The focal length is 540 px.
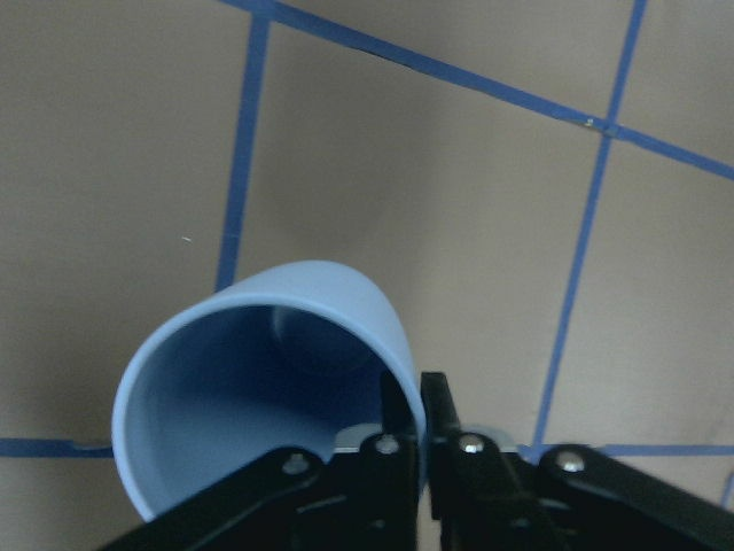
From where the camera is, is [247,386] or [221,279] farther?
[221,279]

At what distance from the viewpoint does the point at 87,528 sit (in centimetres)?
29.8

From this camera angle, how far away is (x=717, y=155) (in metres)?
0.35

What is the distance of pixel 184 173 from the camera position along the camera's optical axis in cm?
27.5

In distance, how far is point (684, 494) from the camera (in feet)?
0.31

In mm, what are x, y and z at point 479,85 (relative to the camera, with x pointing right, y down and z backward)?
(57, -103, -295)

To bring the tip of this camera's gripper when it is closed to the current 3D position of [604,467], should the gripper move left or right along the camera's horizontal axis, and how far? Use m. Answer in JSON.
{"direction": "right", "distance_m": 0.033}

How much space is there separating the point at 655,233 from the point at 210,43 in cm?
28.8

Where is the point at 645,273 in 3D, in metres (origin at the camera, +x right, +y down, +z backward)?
(0.174, 0.000, -0.347)

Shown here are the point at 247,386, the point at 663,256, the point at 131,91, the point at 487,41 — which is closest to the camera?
the point at 247,386

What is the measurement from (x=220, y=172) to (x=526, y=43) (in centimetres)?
18.6

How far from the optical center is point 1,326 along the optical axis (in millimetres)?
279

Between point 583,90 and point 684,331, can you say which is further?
point 684,331

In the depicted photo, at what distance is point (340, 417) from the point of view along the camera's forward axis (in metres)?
0.21

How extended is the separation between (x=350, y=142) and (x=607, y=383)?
232 millimetres

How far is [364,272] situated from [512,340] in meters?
0.10

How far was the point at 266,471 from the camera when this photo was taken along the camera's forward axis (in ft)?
0.34

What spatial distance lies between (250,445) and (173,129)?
172mm

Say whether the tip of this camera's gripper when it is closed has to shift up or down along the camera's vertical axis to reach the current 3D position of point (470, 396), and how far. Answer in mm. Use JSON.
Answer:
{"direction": "down", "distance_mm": 34}

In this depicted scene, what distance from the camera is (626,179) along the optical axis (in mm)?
335

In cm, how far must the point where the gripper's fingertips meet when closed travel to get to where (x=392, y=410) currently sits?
2.9

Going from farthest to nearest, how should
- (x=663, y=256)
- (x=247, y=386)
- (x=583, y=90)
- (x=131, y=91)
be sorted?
(x=663, y=256) → (x=583, y=90) → (x=131, y=91) → (x=247, y=386)

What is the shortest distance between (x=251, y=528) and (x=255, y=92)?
0.750ft

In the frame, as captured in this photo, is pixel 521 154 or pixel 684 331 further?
pixel 684 331

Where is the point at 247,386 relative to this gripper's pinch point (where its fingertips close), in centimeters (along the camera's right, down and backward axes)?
(-6.0, 0.4, -4.2)

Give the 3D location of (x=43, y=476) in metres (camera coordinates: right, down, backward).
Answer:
(-0.182, 0.111, -0.292)

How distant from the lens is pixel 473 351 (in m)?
0.31
